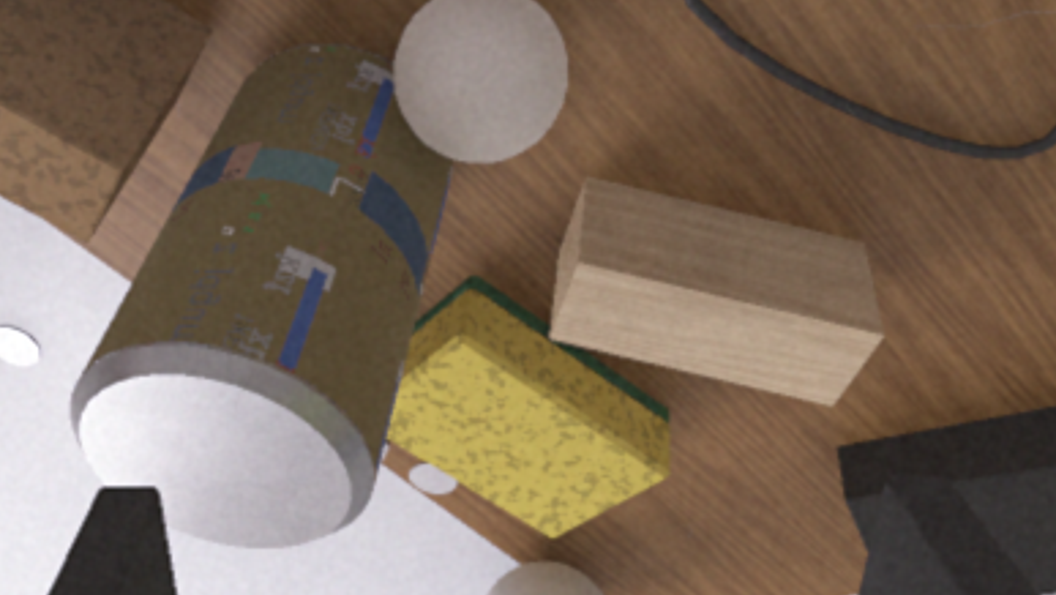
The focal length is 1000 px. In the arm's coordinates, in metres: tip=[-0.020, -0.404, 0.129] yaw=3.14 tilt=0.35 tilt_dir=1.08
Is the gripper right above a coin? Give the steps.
Coin: pixel (432, 479)
Where the gripper would land: (577, 56)
Gap right in the picture ≈ -0.041 m
Gap up in the picture ≈ -0.190 m
Picture right, in the arm's axes = (cos(yaw), sin(yaw)) = (cos(3.14), sin(3.14)) = (-1.000, 0.002)
Picture up, in the arm's axes = (-sin(yaw), cos(yaw)) = (-0.002, -1.000)
Move = gap right · picture right + gap up · picture up = -0.041 · (-1.000, 0.002) + (-0.190) · (-0.002, -1.000) = (0.041, 0.190) m
Target = tip + move = (-0.020, -0.404) + (0.041, 0.190) = (0.021, -0.214) m
Distance to move = √(0.041² + 0.190²) = 0.194 m
Lined up (within 0.02 m)? 0.194 ≥ 0.02, so no
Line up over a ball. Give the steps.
Ball: pixel (481, 72)
Where the gripper would land: (577, 56)
Gap right in the picture ≈ -0.021 m
Gap up in the picture ≈ 0.016 m
Picture right, in the arm's axes = (cos(yaw), sin(yaw)) = (cos(3.14), sin(3.14)) = (-1.000, 0.002)
Picture up, in the arm's axes = (-sin(yaw), cos(yaw)) = (-0.002, -1.000)
Move = gap right · picture right + gap up · picture up = -0.021 · (-1.000, 0.002) + 0.016 · (-0.002, -1.000) = (0.021, -0.016) m
Target = tip + move = (-0.020, -0.404) + (0.021, -0.016) = (0.001, -0.420) m
Distance to move = √(0.021² + (-0.016)²) = 0.026 m
Lined up before moving (within 0.02 m)? 0.026 ≥ 0.02, so no
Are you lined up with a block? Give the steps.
Block: pixel (716, 293)
Where the gripper would land: (577, 56)
Gap right in the picture ≈ 0.042 m
Gap up in the picture ≈ -0.045 m
Picture right, in the arm's axes = (cos(yaw), sin(yaw)) = (cos(3.14), sin(3.14)) = (-1.000, 0.002)
Picture up, in the arm's axes = (-sin(yaw), cos(yaw)) = (-0.002, -1.000)
Move = gap right · picture right + gap up · picture up = 0.042 · (-1.000, 0.002) + (-0.045) · (-0.002, -1.000) = (-0.042, 0.045) m
Target = tip + move = (-0.020, -0.404) + (-0.042, 0.045) = (-0.062, -0.359) m
Distance to move = √((-0.042)² + 0.045²) = 0.062 m
Lined up (within 0.02 m)? 0.062 ≥ 0.02, so no
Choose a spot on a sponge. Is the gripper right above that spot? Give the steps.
Sponge: pixel (525, 413)
Where the gripper would land: (577, 56)
Gap right in the picture ≈ -0.005 m
Gap up in the picture ≈ -0.110 m
Picture right, in the arm's axes = (cos(yaw), sin(yaw)) = (cos(3.14), sin(3.14)) = (-1.000, 0.002)
Picture up, in the arm's axes = (-sin(yaw), cos(yaw)) = (-0.002, -1.000)
Move = gap right · picture right + gap up · picture up = -0.005 · (-1.000, 0.002) + (-0.110) · (-0.002, -1.000) = (0.005, 0.110) m
Target = tip + move = (-0.020, -0.404) + (0.005, 0.110) = (-0.015, -0.294) m
Distance to move = √(0.005² + 0.110²) = 0.110 m
Lined up (within 0.02 m)? 0.110 ≥ 0.02, so no
